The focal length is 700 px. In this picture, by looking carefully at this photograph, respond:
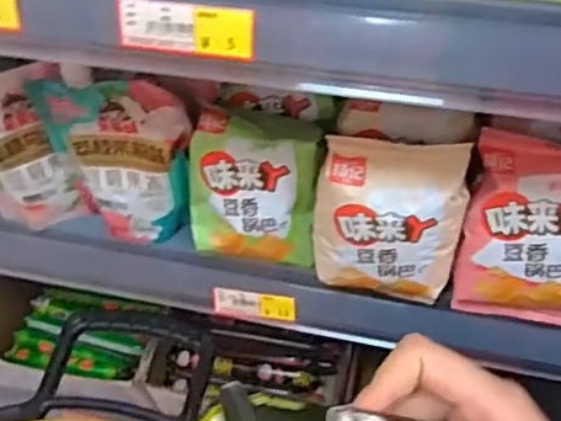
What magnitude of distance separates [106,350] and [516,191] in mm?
544

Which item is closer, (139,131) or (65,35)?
(65,35)

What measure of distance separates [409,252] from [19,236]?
1.127ft

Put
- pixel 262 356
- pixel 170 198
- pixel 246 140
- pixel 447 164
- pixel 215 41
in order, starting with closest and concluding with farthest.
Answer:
pixel 215 41 < pixel 447 164 < pixel 246 140 < pixel 170 198 < pixel 262 356

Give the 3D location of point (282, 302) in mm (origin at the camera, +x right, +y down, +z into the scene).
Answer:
(2, 73, 550)

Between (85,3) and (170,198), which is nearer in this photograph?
(85,3)

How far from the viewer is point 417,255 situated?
18.05 inches

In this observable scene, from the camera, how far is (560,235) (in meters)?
0.443

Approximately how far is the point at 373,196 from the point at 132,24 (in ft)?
0.589

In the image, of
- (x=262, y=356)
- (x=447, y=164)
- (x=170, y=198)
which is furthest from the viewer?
(x=262, y=356)

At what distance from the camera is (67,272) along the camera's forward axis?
0.611 meters

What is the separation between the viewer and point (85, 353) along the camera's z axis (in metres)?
0.802

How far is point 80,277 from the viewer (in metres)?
0.609

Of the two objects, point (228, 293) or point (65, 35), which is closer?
point (65, 35)

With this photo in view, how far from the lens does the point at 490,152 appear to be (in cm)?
45.6

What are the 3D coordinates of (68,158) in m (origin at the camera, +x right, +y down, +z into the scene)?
(-0.166, -0.041, 0.549)

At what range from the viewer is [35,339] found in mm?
826

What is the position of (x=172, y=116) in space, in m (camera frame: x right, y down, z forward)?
(-0.076, -0.066, 0.493)

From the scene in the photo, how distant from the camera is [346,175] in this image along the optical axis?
438mm

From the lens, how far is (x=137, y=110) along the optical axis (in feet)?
1.636

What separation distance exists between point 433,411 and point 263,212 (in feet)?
0.821

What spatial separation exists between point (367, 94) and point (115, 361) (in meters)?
0.557

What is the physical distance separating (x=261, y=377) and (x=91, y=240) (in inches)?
10.00
